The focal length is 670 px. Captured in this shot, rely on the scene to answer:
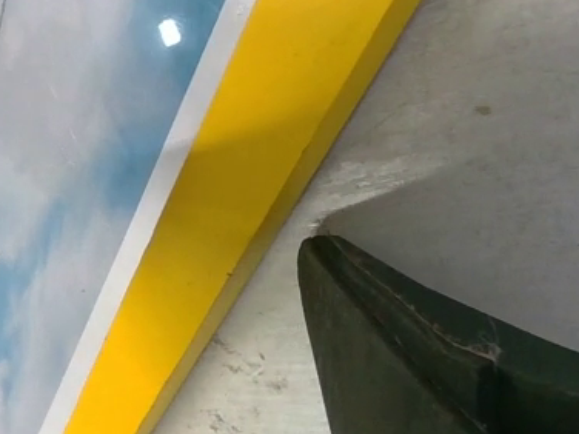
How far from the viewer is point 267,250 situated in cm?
15.9

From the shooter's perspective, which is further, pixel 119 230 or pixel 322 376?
pixel 119 230

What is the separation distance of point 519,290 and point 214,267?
62 mm

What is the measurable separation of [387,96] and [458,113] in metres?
0.013

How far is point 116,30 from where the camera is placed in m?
0.153

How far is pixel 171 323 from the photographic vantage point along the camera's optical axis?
0.170m

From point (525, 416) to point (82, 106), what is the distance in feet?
0.438

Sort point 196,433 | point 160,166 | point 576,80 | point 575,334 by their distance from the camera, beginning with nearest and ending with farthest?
1. point 576,80
2. point 575,334
3. point 160,166
4. point 196,433

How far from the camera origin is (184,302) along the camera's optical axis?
0.164 metres

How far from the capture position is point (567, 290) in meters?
0.132

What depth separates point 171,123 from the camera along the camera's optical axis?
6.21 inches

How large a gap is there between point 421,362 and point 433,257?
2.04 inches

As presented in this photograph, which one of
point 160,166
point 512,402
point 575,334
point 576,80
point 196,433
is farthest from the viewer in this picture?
point 196,433

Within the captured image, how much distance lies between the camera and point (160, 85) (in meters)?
0.154

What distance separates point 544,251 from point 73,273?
0.131m

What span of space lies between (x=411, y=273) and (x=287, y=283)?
0.031 m

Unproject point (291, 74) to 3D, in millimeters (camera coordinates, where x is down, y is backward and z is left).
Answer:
(-26, -124, 0)

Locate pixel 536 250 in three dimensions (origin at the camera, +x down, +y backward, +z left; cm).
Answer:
(0.6, -13.1, -4.3)

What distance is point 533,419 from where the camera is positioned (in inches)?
2.68

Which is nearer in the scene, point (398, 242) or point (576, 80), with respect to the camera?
point (576, 80)

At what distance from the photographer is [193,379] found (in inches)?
7.73

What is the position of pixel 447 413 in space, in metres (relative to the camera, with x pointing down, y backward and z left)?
(0.023, -0.086, -0.018)
